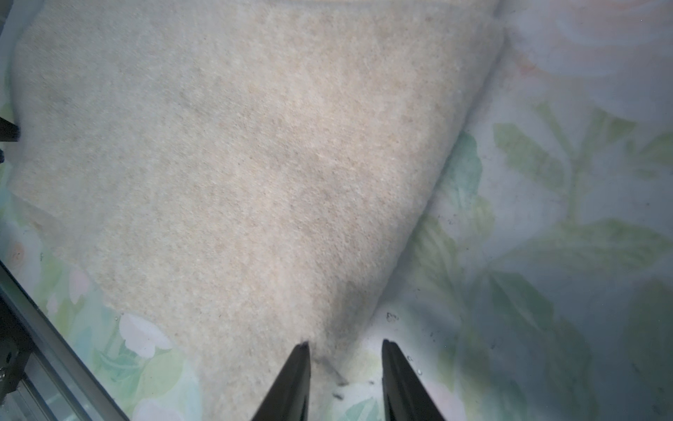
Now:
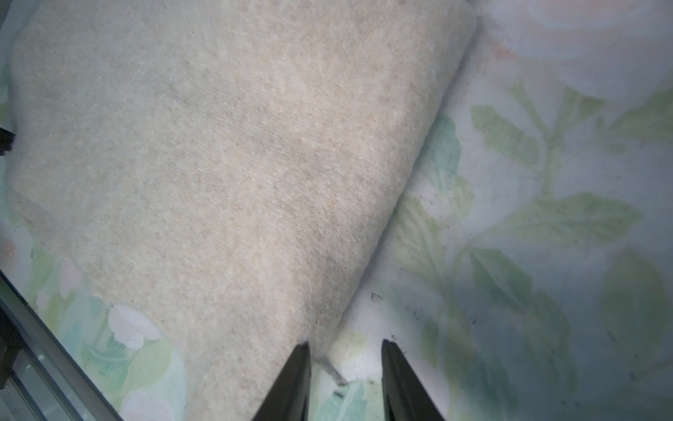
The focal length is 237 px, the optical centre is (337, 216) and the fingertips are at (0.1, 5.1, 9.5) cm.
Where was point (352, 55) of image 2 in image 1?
[373, 71]
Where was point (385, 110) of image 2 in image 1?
[408, 131]
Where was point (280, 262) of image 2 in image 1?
[299, 286]
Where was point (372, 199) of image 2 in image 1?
[393, 222]
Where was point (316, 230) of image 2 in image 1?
[336, 254]
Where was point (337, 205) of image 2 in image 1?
[357, 228]
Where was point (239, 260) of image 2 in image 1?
[254, 277]
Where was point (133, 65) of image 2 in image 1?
[142, 70]
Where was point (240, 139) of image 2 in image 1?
[254, 153]
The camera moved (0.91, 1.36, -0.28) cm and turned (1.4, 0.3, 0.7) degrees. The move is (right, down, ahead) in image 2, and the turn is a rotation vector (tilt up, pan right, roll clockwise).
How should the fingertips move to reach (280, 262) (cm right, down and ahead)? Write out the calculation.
Match in image 1: (299, 286)
Lens distortion: small, but non-square pixels can throw off triangulation
Depth by eye ≈ 13.0 cm
Right of the camera = (x - centre x) · depth / focal length = (280 - 337) · 13.0 / 237 = -3.1 cm
Down from the camera = (y - centre y) · depth / focal length = (262 - 216) · 13.0 / 237 = 2.5 cm
Offset = (right, down, depth) - fingertips = (-3.1, 2.5, 13.0) - (0.1, 5.1, 9.5) = (-3.2, -2.6, 3.5) cm
Between the fingers? no
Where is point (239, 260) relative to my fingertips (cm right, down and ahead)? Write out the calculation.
Match in image 1: (254, 277)
Lens distortion: small
Corrected for the turn = (254, 277) rotated by (-1.4, -0.3, -0.7) degrees = (253, 284)
Shift in y = 284 - 260 = 24 px
Pixels from centre = 284 - 216 = 68 px
Depth = (focal length · move down - pixels from centre · move ahead) / shift = (237 · 1.36 - 68 · (-0.28)) / 24 = (322.32 - (-19.04)) / 24 = 341.36 / 24 = 14.2 cm
Right of the camera = (x - centre x) · depth / focal length = (239 - 337) · 14.2 / 237 = -5.9 cm
Down from the camera = (y - centre y) · depth / focal length = (260 - 216) · 14.2 / 237 = 2.6 cm
Offset = (right, down, depth) - fingertips = (-5.9, 2.6, 14.2) - (0.1, 5.1, 9.5) = (-6.0, -2.5, 4.7) cm
Between the fingers? no
